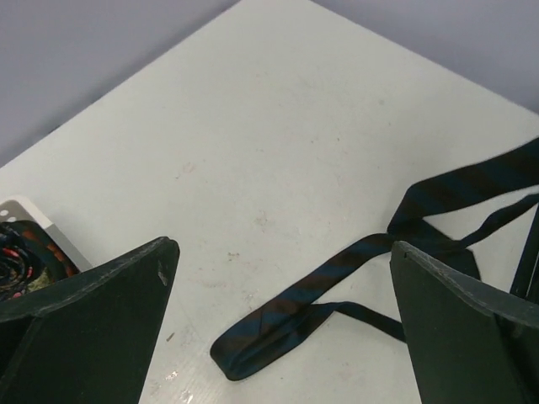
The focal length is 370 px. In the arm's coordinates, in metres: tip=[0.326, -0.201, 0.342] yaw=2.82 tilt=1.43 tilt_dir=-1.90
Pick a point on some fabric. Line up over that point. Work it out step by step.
Fabric: at (2, 260)
Where the gripper would land: (258, 364)
Offset right in the image ≈ -0.282 m
Offset up in the image ≈ 0.084 m
Image right, in the arm's axes = (cos(yaw), sin(yaw)) = (cos(2.82), sin(2.82)) = (-0.949, 0.316)
Image up, in the arm's axes = (-sin(yaw), cos(yaw)) = (-0.316, -0.949)
Move = offset right × image right + offset up × image up = -0.282 × (-0.949, 0.316) + 0.084 × (-0.316, -0.949) = (0.241, -0.169) m
New position = tip + move = (0.326, -0.201) + (0.241, -0.169) = (0.567, -0.370) m
Distance to move = √(0.241² + (-0.169)²) = 0.294 m
Lined up before the move (within 0.02 m)? 0.294 ≥ 0.02, so no
